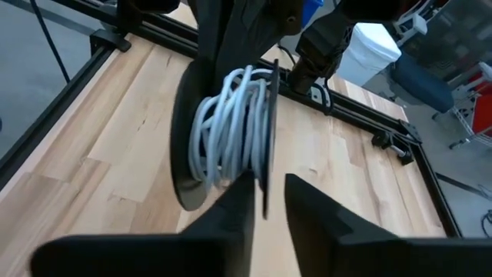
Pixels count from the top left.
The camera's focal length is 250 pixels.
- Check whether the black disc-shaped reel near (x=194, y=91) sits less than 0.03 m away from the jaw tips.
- no
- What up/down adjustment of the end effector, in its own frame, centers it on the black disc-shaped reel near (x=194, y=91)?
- up 0.038 m
